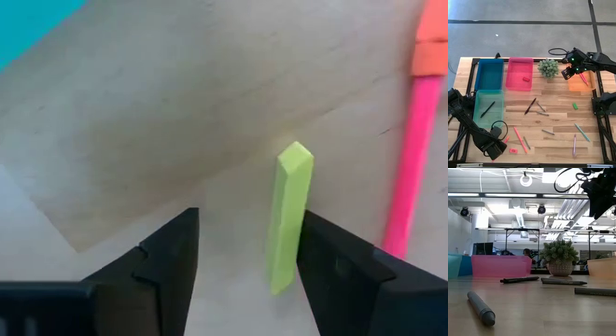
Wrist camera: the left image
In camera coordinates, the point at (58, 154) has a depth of 107 mm.
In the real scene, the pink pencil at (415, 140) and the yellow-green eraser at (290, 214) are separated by 51 mm, point to point.
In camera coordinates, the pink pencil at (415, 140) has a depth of 104 mm.
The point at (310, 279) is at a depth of 90 mm.
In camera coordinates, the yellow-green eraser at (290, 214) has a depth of 100 mm.
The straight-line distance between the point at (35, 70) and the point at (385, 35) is 114 mm.
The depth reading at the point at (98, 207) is 114 mm.
